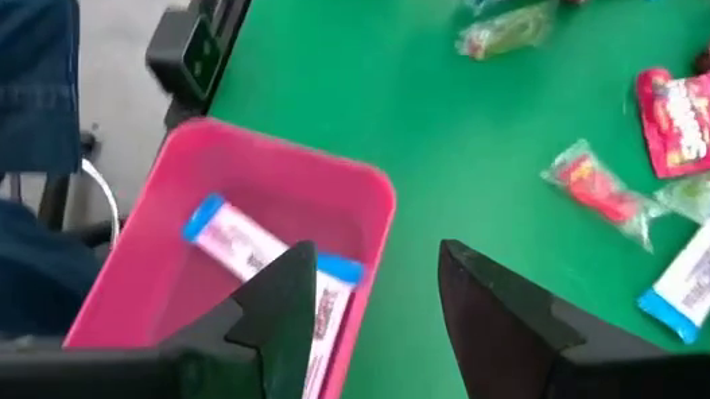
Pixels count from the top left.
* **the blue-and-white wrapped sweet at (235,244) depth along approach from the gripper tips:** 14.3 cm
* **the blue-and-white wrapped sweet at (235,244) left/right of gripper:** left
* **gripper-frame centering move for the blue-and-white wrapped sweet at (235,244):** 7.3 cm to the left, then 7.0 cm down
